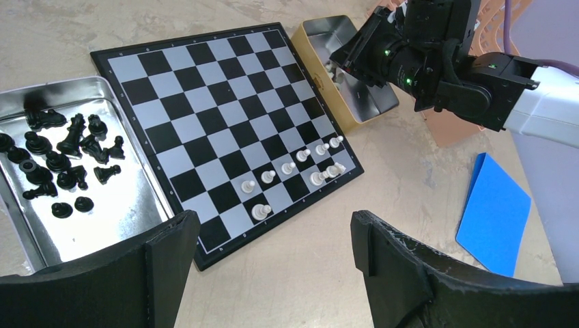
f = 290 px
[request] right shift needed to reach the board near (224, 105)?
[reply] no
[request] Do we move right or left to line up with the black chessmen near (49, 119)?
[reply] left
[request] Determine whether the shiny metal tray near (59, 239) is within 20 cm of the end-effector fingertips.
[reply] no
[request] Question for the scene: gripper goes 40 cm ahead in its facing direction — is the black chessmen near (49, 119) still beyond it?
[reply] no
